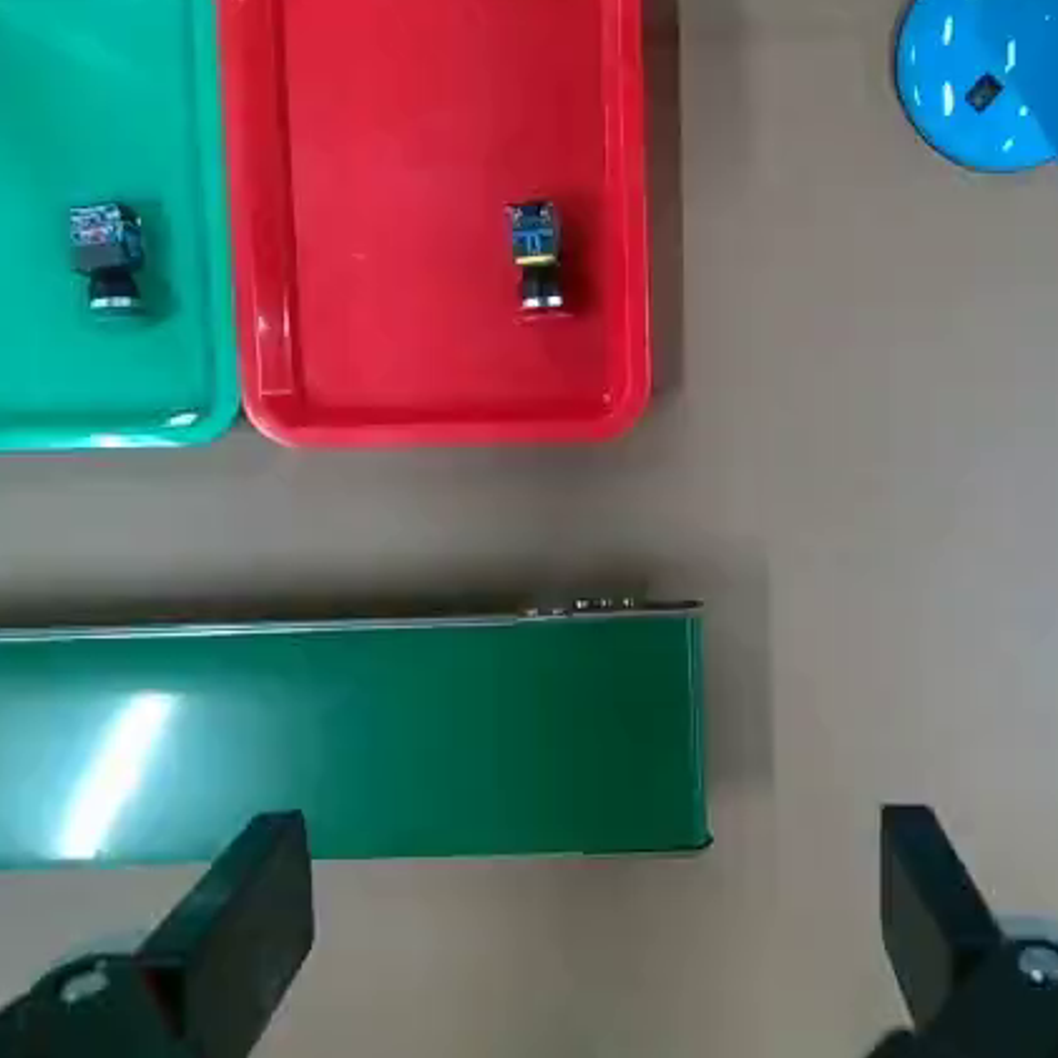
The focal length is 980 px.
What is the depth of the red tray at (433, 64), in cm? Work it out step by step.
Physical size ≈ 26.0 cm
Edges: (233, 179), (645, 167)
Apparent size = √((645 - 233)² + (179 - 167)²) = 412 px
Distance from the camera = focal length × physical size / apparent size = 980 × 26.0 / 412 = 61.8 cm
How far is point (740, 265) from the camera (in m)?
0.642
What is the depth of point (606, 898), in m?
0.687
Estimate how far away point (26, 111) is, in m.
0.632
